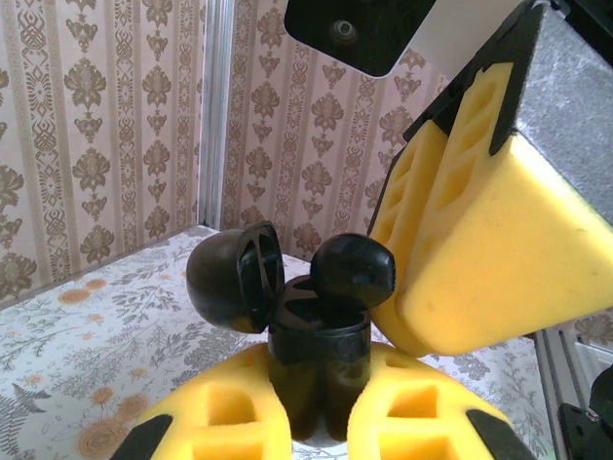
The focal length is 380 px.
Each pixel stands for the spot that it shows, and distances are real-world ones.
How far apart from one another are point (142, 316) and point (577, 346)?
27.75 inches

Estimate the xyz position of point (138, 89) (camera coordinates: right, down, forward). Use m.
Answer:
(-0.295, -0.248, 0.666)

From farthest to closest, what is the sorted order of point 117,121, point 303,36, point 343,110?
point 343,110 → point 117,121 → point 303,36

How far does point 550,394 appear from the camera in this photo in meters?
0.516

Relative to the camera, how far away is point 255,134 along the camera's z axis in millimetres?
822

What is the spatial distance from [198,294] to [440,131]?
0.084 meters

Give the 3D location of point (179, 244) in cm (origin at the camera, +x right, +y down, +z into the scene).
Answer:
(-25.8, 2.9, 77.5)

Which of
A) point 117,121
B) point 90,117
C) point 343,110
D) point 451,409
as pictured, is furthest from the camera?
point 343,110

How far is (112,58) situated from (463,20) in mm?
642

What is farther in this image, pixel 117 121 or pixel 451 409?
pixel 117 121

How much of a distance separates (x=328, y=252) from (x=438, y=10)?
3.55 inches

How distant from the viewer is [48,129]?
54.8cm

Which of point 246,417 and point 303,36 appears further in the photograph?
point 303,36

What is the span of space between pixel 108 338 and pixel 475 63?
53.6cm

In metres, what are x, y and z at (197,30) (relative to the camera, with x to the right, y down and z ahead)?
(-0.215, -0.392, 0.743)

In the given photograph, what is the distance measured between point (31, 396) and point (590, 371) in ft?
2.457

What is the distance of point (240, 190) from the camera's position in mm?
885

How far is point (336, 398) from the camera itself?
68mm

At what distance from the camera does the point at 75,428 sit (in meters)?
0.378

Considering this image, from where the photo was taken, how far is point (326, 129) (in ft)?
2.460

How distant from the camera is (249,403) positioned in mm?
65

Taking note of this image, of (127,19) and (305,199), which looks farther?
(305,199)

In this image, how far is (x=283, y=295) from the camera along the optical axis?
0.264ft
